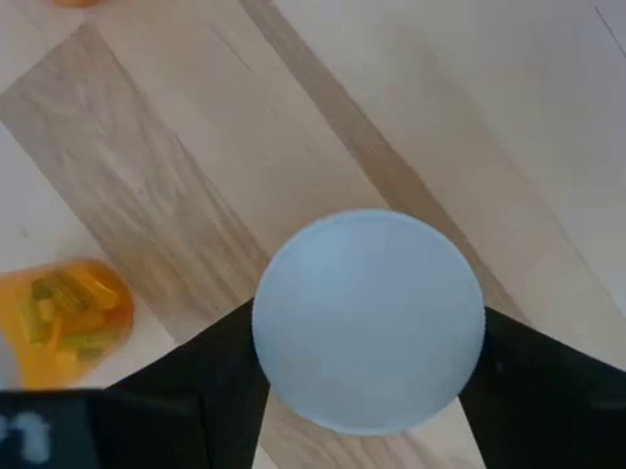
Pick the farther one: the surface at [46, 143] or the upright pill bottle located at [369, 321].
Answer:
The surface at [46, 143]
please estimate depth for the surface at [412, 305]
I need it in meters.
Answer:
0.080 m
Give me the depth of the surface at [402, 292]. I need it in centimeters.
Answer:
8.0 cm
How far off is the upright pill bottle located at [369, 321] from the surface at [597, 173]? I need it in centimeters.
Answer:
11.1 cm
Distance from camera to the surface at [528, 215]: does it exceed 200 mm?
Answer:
No
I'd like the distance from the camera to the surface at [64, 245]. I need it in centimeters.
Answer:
15.2 cm
